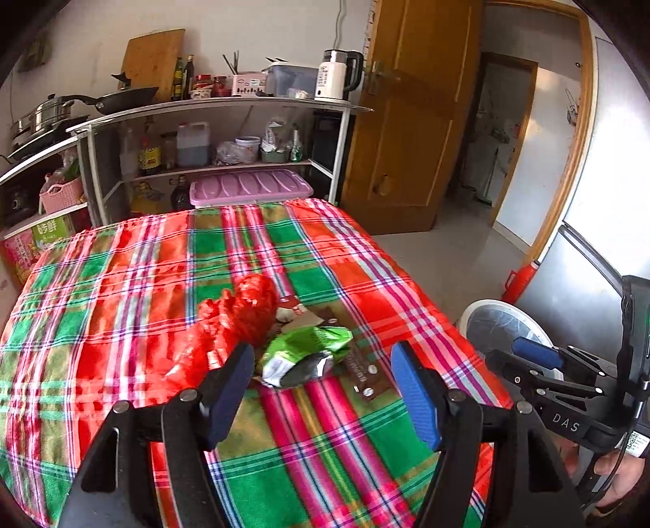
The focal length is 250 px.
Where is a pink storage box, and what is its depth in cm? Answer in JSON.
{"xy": [260, 186], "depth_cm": 100.4}
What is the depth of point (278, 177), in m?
1.110
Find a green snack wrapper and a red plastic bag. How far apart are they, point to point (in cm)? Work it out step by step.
Green snack wrapper: at (299, 356), depth ~ 15.2 cm
Red plastic bag: at (242, 316), depth ~ 17.0 cm
Gap in the image plane ~ 4.7 cm
Depth gap = 17.0 - 15.2 = 1.8 cm
Distance = sqrt(gap in the image plane**2 + depth gap**2) = sqrt(4.7**2 + 1.8**2) = 5.0 cm
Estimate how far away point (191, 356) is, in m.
0.145
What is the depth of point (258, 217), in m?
0.375
